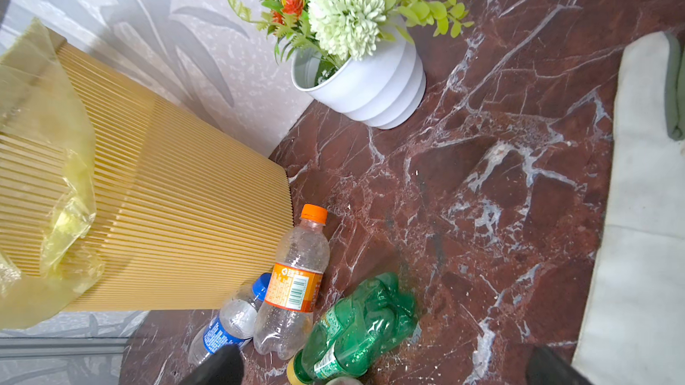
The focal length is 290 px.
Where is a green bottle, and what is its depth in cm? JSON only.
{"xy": [370, 321], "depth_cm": 23.6}
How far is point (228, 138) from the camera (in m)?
0.423
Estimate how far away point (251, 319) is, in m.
0.368
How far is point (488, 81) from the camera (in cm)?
29.8
